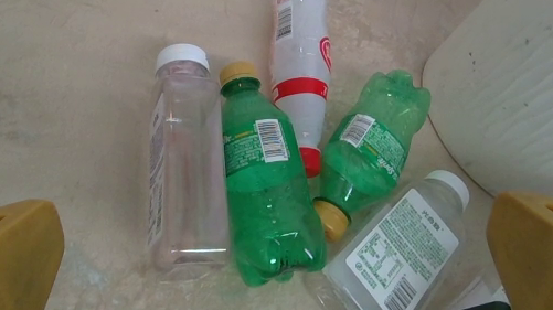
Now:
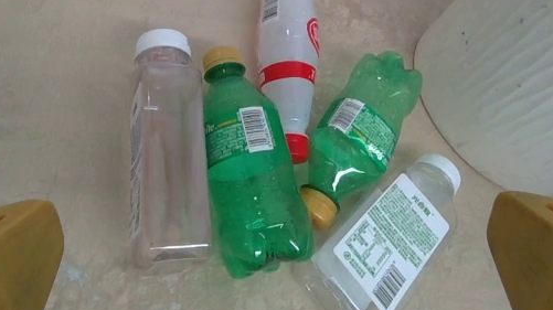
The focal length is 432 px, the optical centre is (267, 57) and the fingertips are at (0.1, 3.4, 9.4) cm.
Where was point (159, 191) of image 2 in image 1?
[179, 198]
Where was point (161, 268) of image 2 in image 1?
[178, 274]
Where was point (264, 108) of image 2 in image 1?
[279, 121]
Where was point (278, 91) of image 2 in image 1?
[292, 106]
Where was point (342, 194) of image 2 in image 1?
[354, 207]
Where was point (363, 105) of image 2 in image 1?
[374, 121]
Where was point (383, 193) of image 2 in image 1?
[393, 207]
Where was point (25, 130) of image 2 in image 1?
[50, 138]
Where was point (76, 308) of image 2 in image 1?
out of view
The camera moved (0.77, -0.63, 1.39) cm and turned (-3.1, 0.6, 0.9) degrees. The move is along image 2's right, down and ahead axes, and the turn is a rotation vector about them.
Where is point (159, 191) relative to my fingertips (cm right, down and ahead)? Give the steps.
In image 1: (179, 198)
Lens distortion: small
Corrected for the turn = (179, 198) rotated by (3.1, -0.6, -0.9) degrees = (178, 174)
Disparity in x = 178 - 159 = 19 px
Pixels from centre = 178 - 267 = -89 px
Depth = (focal length * move right - pixels from centre * move ahead) / disparity = (432 * 0.77 - (-89) * 1.39) / 19 = (332.64 - (-123.71)) / 19 = 456.35 / 19 = 24.0 cm
Right of the camera = (x - centre x) * depth / focal length = (159 - 267) * 24.0 / 432 = -6.0 cm
Down from the camera = (y - centre y) * depth / focal length = (191 - 57) * 24.0 / 432 = 7.4 cm
Offset = (right, down, depth) - fingertips = (-6.0, 7.4, 24.0) - (0.1, 3.4, 9.4) = (-6.1, 4.0, 14.6) cm
Between the fingers? no
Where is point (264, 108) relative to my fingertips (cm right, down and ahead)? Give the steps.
In image 1: (279, 121)
Lens distortion: small
Corrected for the turn = (279, 121) rotated by (3.1, -0.6, -0.9) degrees = (275, 97)
Disparity in x = 275 - 264 = 11 px
Pixels from centre = 275 - 267 = 8 px
Depth = (focal length * move right - pixels from centre * move ahead) / disparity = (432 * 0.77 - 8 * 1.39) / 11 = (332.64 - 11.12) / 11 = 321.52 / 11 = 29.2 cm
Right of the camera = (x - centre x) * depth / focal length = (264 - 267) * 29.2 / 432 = -0.2 cm
Down from the camera = (y - centre y) * depth / focal length = (108 - 57) * 29.2 / 432 = 3.4 cm
Offset = (right, down, depth) - fingertips = (-0.2, 3.4, 29.2) - (0.1, 3.4, 9.4) = (-0.3, 0.0, 19.8) cm
Between the fingers? no
